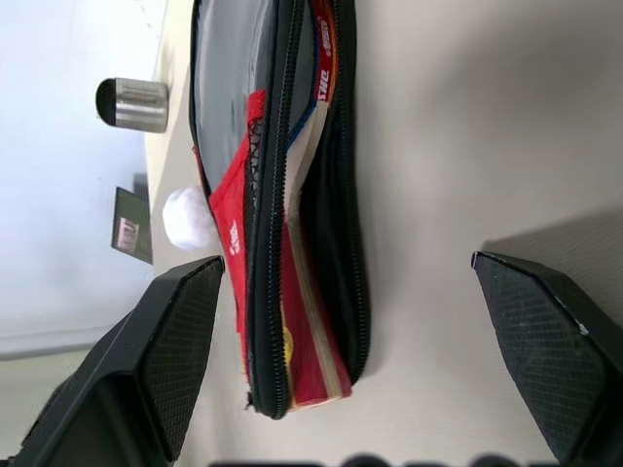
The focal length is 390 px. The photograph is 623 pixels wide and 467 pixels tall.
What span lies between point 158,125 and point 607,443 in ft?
2.053

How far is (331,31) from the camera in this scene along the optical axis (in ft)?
0.473

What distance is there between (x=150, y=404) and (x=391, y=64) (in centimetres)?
12.0

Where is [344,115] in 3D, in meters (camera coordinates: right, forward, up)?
(0.014, 0.145, 0.045)

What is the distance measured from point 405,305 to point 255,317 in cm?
4.9

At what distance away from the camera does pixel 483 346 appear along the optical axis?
0.099 metres

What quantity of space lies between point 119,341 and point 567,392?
3.03 inches

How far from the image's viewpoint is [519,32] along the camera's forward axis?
0.296 feet

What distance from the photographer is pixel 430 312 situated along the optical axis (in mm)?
115

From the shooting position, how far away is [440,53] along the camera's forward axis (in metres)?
0.109

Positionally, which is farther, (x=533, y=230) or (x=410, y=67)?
(x=410, y=67)

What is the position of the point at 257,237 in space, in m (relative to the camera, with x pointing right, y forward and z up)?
(-0.015, 0.115, -0.001)

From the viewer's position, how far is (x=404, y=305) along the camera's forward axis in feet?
0.412

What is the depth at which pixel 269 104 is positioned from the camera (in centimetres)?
12.4

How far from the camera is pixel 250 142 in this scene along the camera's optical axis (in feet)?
0.397

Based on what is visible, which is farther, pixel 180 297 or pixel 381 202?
pixel 381 202

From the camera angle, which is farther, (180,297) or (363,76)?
(363,76)

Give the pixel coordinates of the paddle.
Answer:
(303,293)
